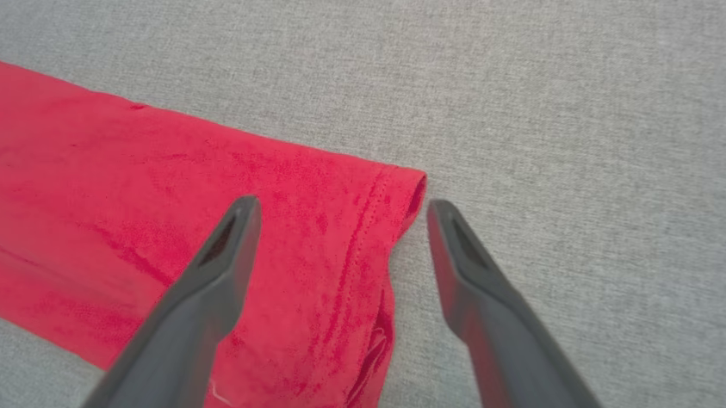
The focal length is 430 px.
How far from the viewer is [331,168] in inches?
7.56

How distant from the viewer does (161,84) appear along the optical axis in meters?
0.23

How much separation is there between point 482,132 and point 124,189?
0.18 meters

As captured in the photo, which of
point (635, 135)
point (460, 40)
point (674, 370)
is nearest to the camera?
point (674, 370)

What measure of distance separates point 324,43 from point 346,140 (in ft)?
0.20

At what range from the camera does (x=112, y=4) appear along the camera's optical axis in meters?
0.26

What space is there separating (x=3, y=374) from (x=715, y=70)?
0.38 metres

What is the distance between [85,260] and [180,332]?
0.17m

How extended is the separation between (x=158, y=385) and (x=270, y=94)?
0.595 ft

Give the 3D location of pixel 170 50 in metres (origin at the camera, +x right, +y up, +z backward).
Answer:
(-0.117, 0.093, -0.241)

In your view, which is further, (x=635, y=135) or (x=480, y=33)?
(x=480, y=33)

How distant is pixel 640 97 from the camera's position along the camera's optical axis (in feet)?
0.63

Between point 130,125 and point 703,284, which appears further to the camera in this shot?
point 130,125

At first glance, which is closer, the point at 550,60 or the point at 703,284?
the point at 703,284

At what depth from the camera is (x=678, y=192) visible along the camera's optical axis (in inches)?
7.04

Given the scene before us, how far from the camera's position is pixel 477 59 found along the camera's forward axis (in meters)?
0.21

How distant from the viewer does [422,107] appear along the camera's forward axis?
0.671 feet

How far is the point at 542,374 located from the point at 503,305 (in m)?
0.01

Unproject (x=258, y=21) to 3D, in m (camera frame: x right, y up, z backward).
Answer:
(-0.061, 0.107, -0.236)

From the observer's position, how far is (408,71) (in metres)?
0.21

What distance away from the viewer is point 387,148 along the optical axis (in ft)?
0.66

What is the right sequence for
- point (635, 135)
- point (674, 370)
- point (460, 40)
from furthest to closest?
point (460, 40) → point (635, 135) → point (674, 370)

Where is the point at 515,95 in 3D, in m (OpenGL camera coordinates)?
(0.070, 0.050, -0.200)
